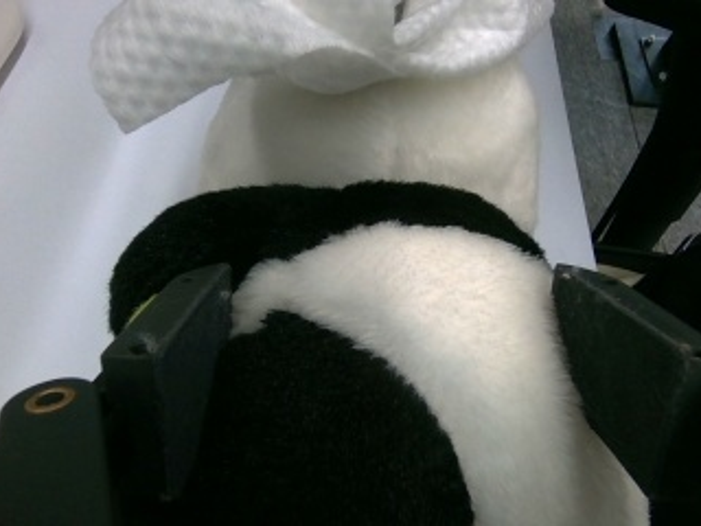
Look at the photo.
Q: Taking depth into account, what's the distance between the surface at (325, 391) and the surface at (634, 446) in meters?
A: 0.051
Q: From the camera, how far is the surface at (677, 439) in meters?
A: 0.068
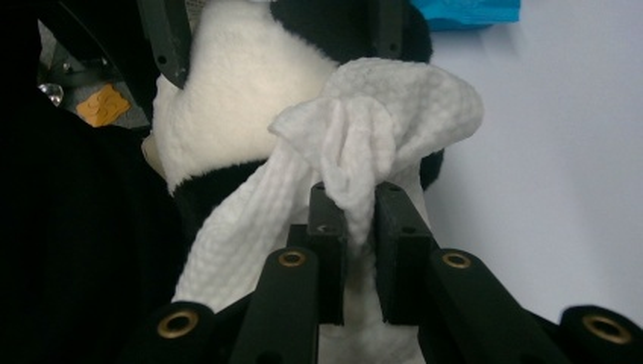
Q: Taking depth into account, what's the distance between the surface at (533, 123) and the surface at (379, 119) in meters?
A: 0.231
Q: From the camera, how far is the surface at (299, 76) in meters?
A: 0.125
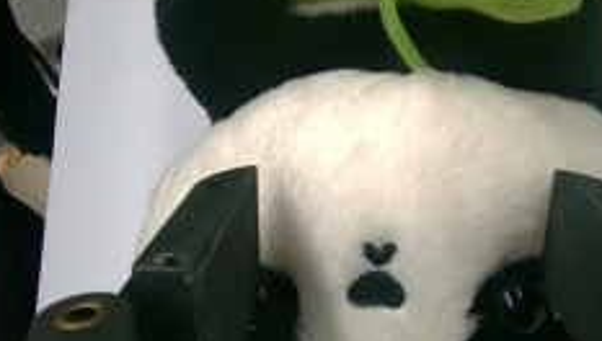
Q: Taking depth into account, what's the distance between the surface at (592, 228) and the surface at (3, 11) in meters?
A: 0.519
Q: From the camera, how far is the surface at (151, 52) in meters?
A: 0.321
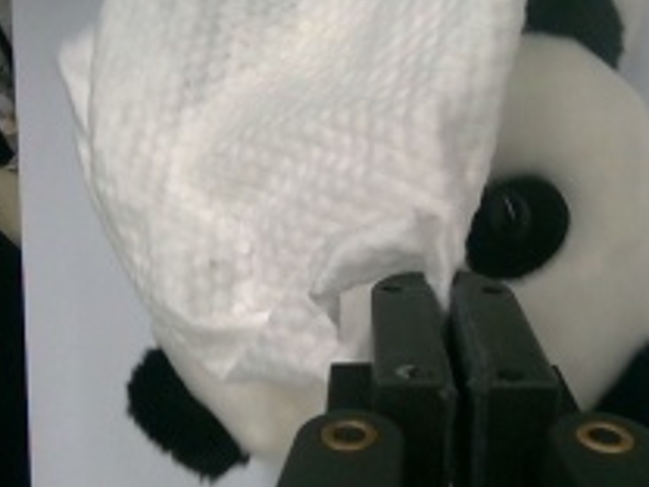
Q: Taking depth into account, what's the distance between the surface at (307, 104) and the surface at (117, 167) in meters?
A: 0.046
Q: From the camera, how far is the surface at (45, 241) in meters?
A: 0.290
